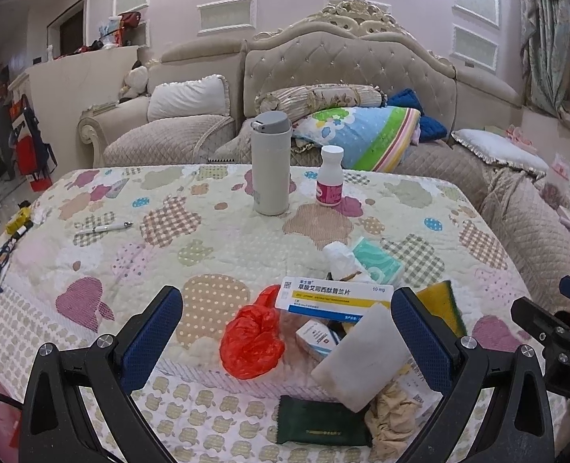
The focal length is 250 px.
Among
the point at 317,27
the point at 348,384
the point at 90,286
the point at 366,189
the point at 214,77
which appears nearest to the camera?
the point at 348,384

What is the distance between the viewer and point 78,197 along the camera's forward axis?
492mm

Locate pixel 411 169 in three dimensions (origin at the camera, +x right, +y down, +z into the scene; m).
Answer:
(0.565, -0.275, 0.981)

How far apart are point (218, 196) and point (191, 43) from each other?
1.709 metres

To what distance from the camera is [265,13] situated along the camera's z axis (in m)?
1.265

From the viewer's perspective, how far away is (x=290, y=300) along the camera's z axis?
265 mm

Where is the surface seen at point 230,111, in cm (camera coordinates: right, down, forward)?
(-38.9, -84.7, 158.3)

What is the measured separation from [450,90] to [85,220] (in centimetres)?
201.3

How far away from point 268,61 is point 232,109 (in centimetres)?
43.5

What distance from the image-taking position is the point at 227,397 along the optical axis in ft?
0.660

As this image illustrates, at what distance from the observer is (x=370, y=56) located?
1170 millimetres

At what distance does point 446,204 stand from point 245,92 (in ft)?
4.822

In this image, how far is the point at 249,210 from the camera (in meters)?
0.447

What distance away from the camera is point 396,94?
1222 mm

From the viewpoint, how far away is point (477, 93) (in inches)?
46.91

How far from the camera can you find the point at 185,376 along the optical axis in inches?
8.43

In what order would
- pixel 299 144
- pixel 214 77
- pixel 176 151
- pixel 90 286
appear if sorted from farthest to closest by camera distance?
pixel 214 77, pixel 176 151, pixel 299 144, pixel 90 286

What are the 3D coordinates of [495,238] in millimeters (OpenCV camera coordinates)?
(451, 21, 387)

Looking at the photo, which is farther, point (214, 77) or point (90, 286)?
point (214, 77)

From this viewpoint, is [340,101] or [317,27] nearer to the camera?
[340,101]

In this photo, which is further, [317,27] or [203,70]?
[203,70]

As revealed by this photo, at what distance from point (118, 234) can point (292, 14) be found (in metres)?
1.808

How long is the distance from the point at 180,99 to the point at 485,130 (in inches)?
88.76
